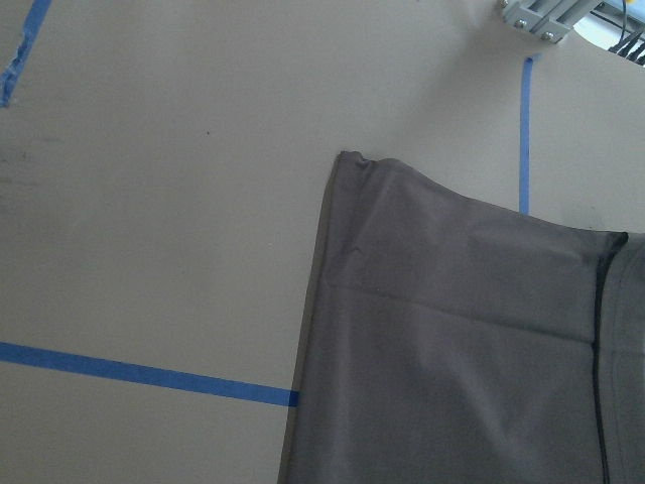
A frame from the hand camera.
Question: depth of the spot at <115, 159>
Answer in m. Round it. Format: JSON
Answer: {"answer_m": 0.31}

Question: Does the spot at <24, 235> appear closer to the camera than the spot at <535, 438> in this picture? Format: JSON
Answer: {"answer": true}

Question: How far away does the spot at <597, 79> sit from the point where this was shot in m? Round it. Format: JSON
Answer: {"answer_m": 0.48}

